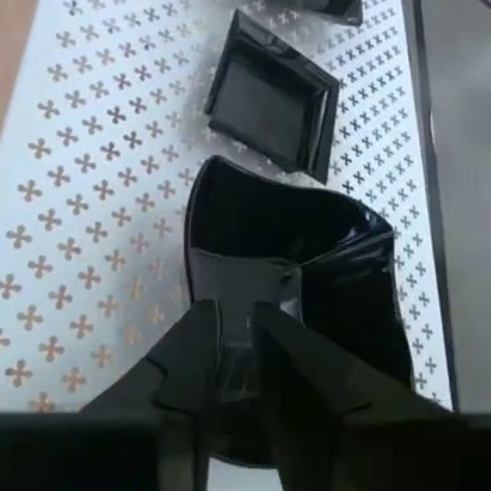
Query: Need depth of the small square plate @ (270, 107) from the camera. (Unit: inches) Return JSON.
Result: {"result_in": 8.1}
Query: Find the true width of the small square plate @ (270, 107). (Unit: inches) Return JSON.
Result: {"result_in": 2.4}
